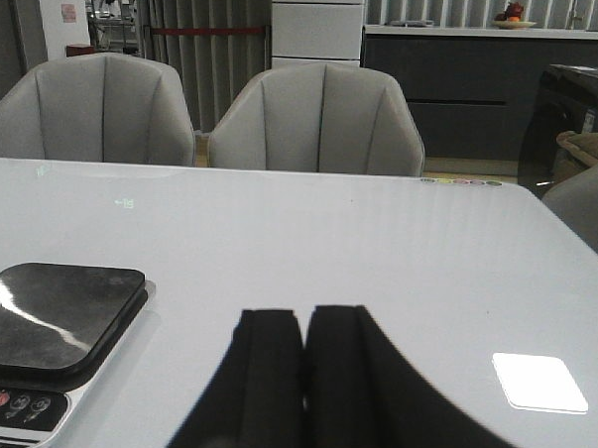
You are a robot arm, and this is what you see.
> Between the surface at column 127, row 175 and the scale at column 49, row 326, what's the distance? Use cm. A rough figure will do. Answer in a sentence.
Taking depth into account, the surface at column 127, row 175 and the scale at column 49, row 326 are 51 cm apart.
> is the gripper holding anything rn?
No, nothing visible in it
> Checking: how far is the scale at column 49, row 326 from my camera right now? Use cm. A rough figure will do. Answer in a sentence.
Looking through the camera, the scale at column 49, row 326 is about 39 cm away.
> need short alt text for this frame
White table with grey chairs behind it
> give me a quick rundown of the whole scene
A mostly clear white table fills the view, with a dark flat-topped device at the left and a small white rectangle at the right. Grey chairs stand along the far side, with cabinets and a dark counter behind them. Dark gripper fingers reach in from the bottom edge.
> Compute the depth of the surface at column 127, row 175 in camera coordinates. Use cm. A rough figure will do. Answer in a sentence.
In camera coordinates, the surface at column 127, row 175 has a depth of 85 cm.
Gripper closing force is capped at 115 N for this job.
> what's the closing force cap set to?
115 N
